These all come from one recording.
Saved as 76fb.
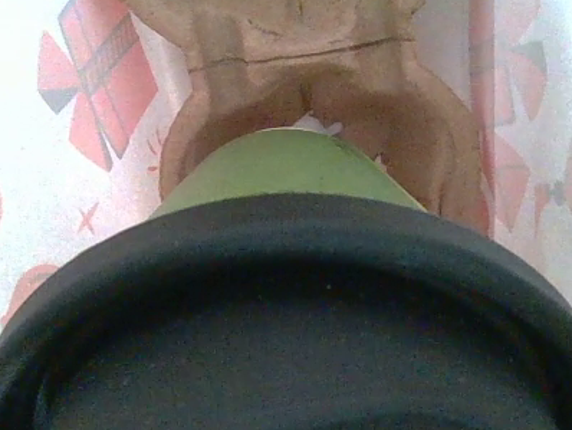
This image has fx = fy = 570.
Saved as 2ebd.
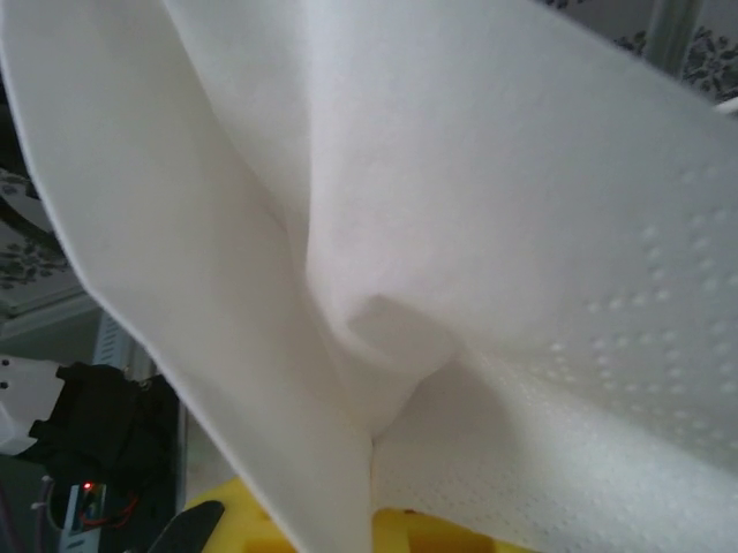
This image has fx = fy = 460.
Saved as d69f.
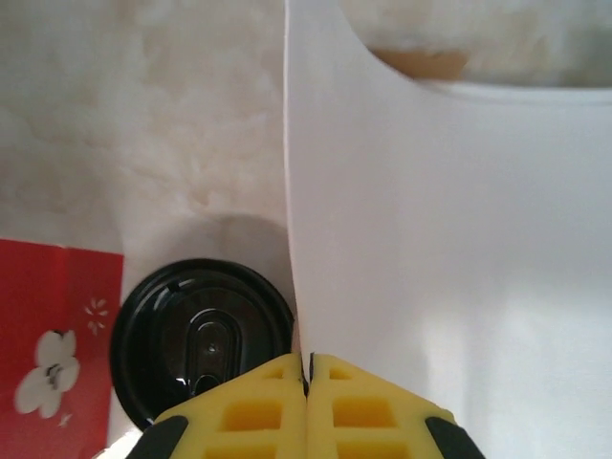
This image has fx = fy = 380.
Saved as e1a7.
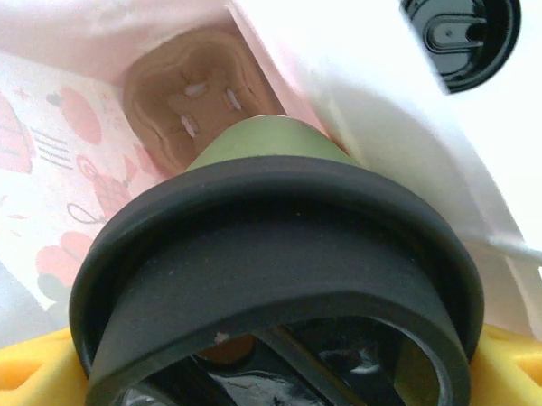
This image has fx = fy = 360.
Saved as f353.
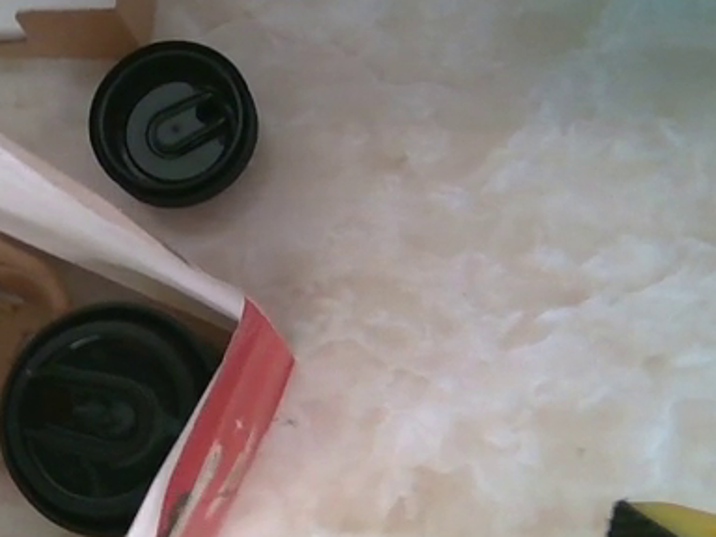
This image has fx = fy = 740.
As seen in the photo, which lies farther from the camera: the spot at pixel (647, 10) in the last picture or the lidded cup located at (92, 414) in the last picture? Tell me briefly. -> The spot at pixel (647, 10) in the last picture is further.
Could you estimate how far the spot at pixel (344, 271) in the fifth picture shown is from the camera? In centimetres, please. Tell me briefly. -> The depth is 40.2 centimetres.
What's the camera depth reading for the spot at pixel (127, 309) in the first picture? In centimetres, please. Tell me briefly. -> Around 6.6 centimetres.
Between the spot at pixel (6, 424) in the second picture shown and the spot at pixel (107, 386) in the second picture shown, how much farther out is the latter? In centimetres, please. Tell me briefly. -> Looks like 6.3 centimetres.
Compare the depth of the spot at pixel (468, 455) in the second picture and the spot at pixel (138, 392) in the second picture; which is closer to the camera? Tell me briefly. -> the spot at pixel (468, 455) in the second picture
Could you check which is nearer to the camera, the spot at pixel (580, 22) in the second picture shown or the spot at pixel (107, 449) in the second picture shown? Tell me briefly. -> Pretty sure it's the spot at pixel (107, 449) in the second picture shown.
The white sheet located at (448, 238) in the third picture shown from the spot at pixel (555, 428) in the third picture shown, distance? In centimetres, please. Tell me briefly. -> Estimated: 11.1 centimetres.
